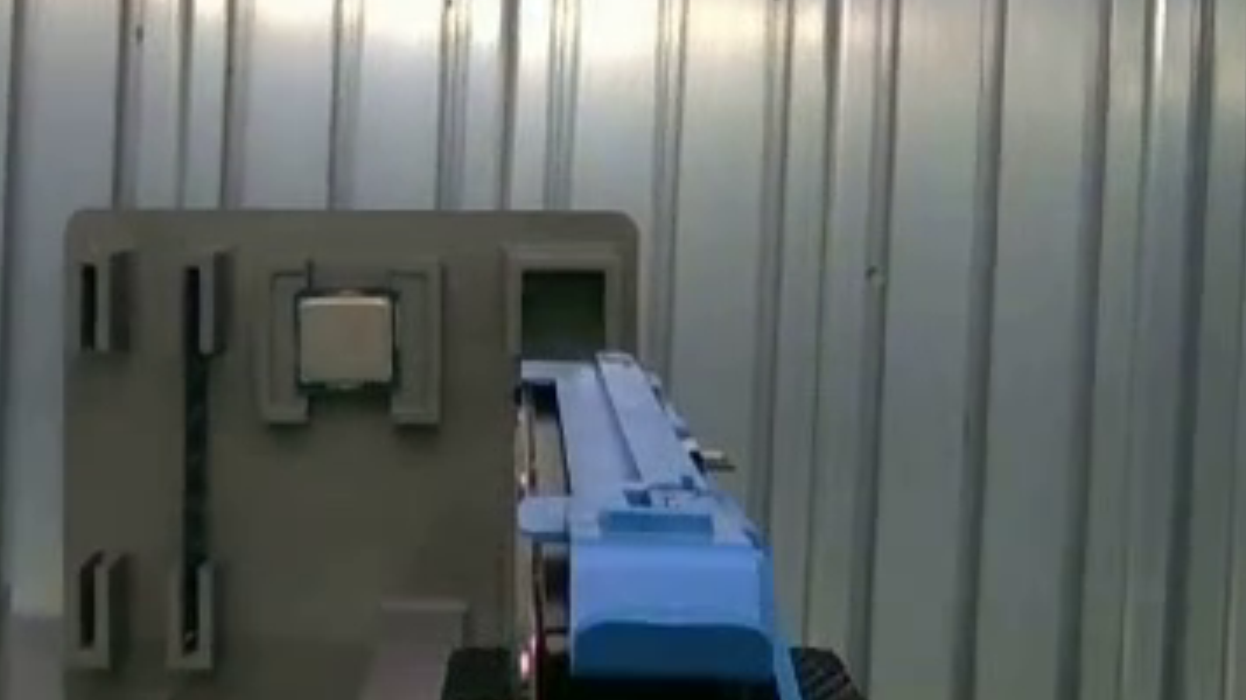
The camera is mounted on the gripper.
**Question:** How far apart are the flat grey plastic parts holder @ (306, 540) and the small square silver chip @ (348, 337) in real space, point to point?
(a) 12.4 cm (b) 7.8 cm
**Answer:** (b)

